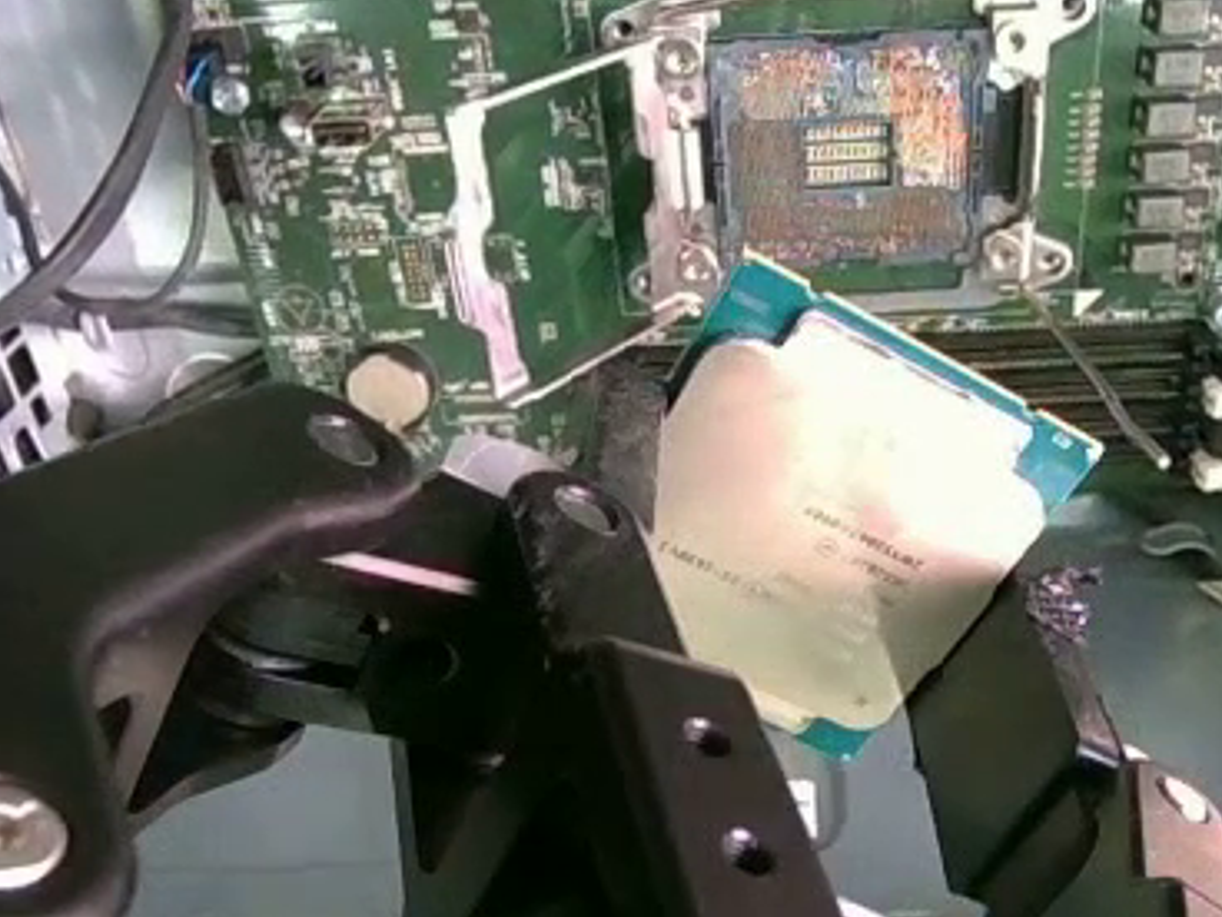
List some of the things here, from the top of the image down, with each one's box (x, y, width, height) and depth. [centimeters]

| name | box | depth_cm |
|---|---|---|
| black cable | [60, 100, 153, 226] | 33.0 |
| black cable | [130, 302, 129, 37] | 33.3 |
| black cable | [139, 352, 127, 70] | 33.9 |

